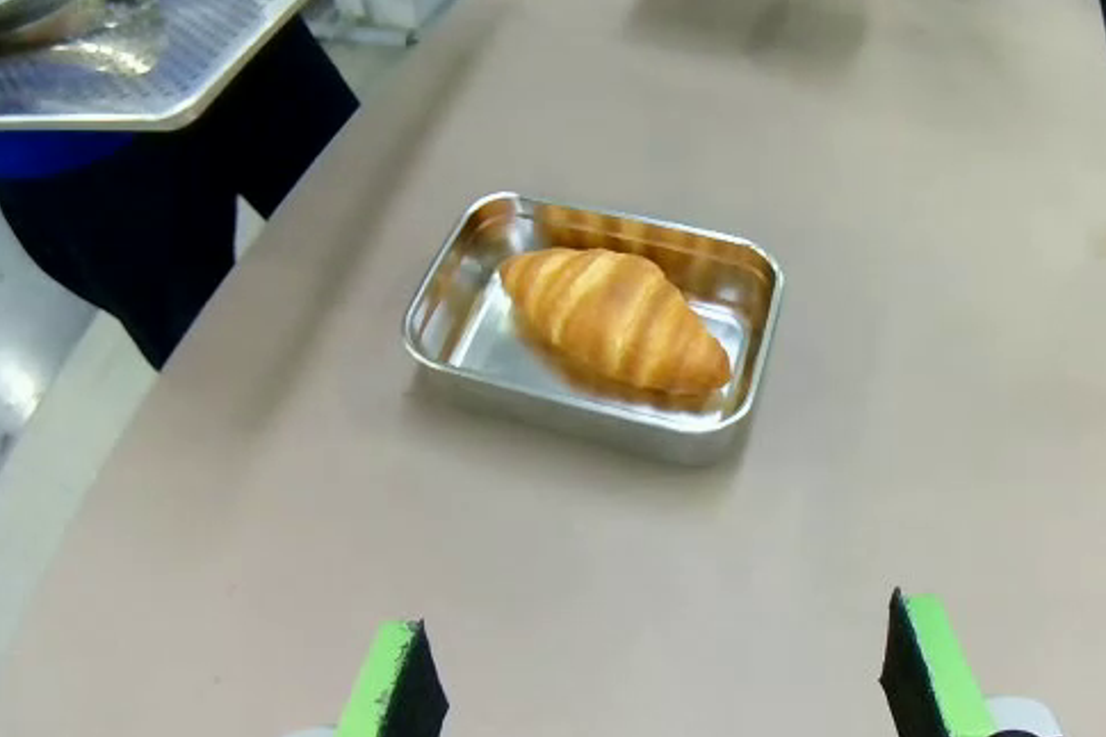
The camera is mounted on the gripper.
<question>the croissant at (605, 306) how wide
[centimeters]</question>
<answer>Approximately 6.8 centimeters.</answer>
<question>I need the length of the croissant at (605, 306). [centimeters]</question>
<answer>My estimate is 13.6 centimeters.</answer>
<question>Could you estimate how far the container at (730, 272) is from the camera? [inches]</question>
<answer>Looks like 18.4 inches.</answer>
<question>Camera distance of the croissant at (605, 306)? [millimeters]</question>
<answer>Roughly 436 millimeters from the viewpoint.</answer>
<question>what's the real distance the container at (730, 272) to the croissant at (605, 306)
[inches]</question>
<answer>Around 3.1 inches.</answer>
